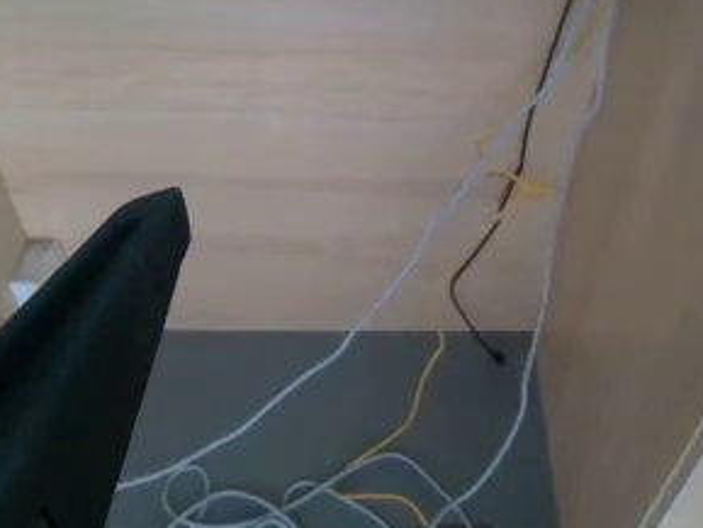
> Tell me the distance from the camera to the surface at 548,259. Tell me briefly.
Approximately 116.2 centimetres.
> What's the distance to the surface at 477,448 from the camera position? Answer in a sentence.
That's 117.3 centimetres.
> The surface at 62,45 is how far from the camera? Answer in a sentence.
The camera is 96.2 centimetres from the surface at 62,45.
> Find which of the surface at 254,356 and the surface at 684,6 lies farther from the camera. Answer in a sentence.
I think the surface at 254,356.
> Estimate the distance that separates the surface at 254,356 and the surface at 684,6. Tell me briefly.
Best guess: 82.6 centimetres.
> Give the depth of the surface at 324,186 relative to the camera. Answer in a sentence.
It's 109.5 centimetres away.
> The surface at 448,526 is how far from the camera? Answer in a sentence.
Its depth is about 110.7 centimetres.
